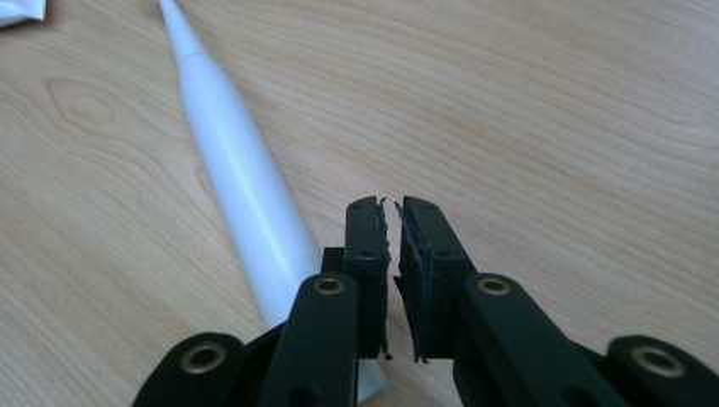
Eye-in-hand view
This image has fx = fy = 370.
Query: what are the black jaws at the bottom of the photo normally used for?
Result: grabbing and holding things
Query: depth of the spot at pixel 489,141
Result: About 6.0 in from the camera.
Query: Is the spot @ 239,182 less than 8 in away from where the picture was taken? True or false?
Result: True
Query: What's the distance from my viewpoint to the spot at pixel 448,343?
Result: Estimated at 3.1 in.
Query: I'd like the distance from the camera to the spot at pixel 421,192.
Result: The camera is 5.7 in from the spot at pixel 421,192.
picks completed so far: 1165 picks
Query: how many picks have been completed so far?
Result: 1165 picks
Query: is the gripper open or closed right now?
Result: nearly closed, just a small gap
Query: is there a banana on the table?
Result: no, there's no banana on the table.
